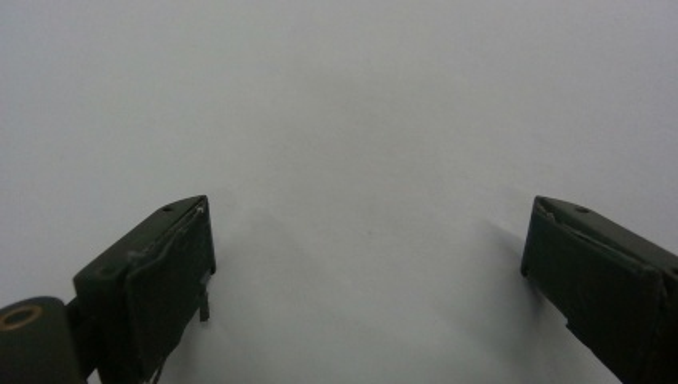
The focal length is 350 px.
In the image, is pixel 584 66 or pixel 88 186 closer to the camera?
pixel 88 186

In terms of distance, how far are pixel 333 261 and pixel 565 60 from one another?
0.125 meters

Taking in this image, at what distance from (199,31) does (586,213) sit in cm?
15.3

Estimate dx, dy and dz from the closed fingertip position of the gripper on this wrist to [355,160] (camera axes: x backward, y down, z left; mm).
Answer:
(-7, -17, 3)

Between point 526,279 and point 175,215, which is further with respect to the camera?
point 526,279

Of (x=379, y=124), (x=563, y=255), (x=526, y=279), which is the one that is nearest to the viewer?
(x=563, y=255)

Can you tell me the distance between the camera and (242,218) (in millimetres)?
110

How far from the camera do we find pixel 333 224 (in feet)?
0.358

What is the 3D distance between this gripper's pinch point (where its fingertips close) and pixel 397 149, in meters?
0.025

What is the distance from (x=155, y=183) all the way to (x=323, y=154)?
57 mm

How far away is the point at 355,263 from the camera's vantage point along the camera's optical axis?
0.341 feet

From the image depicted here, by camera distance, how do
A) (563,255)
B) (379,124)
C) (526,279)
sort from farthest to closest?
1. (379,124)
2. (526,279)
3. (563,255)

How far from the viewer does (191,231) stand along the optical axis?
7.5 centimetres

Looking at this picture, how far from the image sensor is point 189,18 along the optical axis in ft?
0.496

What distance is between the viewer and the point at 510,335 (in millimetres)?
95

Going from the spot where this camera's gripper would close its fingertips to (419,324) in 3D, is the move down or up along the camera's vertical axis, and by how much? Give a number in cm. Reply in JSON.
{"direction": "down", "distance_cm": 3.0}

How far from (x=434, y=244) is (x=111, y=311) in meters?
0.083

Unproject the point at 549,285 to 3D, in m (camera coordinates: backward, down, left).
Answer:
(-0.079, 0.022, -0.048)

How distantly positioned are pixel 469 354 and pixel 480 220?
0.130 feet

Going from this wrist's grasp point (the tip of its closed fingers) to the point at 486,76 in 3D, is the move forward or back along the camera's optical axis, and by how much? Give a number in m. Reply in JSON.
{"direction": "forward", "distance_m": 0.023}

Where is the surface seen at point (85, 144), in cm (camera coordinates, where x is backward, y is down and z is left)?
(-12.2, -1.7, 8.9)

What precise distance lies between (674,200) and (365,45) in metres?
0.121

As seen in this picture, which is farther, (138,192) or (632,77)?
(632,77)

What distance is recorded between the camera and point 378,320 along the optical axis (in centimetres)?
9.7

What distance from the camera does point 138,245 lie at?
6.2 cm

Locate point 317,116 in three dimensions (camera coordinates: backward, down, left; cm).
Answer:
(-12.7, -2.8, 0.8)

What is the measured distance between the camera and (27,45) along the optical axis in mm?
143
